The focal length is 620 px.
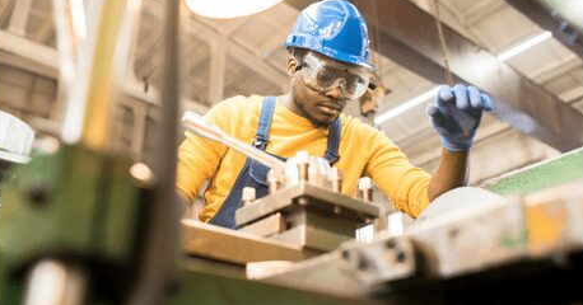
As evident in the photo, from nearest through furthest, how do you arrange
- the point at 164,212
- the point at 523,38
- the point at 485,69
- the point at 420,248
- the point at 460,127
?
the point at 164,212 → the point at 420,248 → the point at 460,127 → the point at 485,69 → the point at 523,38

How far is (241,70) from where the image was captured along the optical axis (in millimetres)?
5114

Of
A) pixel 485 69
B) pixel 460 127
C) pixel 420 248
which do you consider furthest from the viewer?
pixel 485 69

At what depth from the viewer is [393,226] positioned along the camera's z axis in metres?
1.32

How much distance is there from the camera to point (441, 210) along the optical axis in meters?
1.30

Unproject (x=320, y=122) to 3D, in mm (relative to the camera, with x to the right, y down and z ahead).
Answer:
(92, -96, 1970)

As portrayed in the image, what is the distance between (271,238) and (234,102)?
101 cm

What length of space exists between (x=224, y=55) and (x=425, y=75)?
1.78 meters

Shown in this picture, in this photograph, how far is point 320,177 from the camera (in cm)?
109

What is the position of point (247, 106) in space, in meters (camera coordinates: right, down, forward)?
(-0.14, -0.15, 2.01)

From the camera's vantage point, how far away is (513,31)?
515 cm

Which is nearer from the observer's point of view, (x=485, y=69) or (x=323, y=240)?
(x=323, y=240)

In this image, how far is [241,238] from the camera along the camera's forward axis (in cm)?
100

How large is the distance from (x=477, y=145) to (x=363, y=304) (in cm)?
613

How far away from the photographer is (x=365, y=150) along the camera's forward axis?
6.62 ft

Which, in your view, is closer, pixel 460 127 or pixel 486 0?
pixel 460 127

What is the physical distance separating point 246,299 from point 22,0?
1.58m

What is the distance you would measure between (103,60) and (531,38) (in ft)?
14.3

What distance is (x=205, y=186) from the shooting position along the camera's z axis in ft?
6.50

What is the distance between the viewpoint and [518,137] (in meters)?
6.33

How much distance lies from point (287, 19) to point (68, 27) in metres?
4.21

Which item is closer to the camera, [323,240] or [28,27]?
[323,240]

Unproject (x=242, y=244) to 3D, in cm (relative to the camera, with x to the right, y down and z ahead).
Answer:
(-8, 15, 100)
